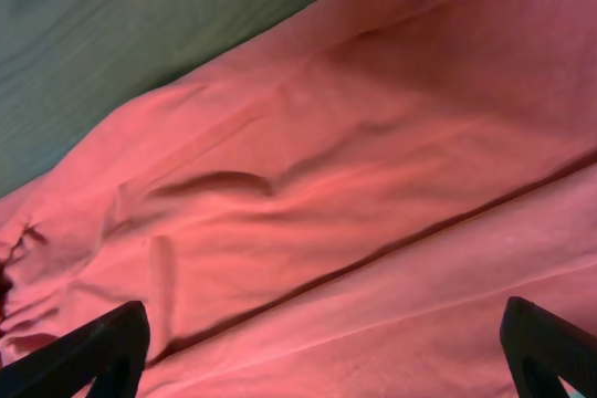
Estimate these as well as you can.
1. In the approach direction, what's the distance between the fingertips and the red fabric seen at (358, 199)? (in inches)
Close to 5.0 in.
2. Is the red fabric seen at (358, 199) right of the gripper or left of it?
Right for the red fabric seen at (358, 199).
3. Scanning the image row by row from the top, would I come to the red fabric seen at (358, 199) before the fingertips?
Yes.
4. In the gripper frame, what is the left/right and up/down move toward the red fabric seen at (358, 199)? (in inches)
It's 0.9 in right and 0.8 in down in the gripper's frame.
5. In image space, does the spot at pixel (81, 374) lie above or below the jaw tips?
In the image, the spot at pixel (81, 374) is below the jaw tips.
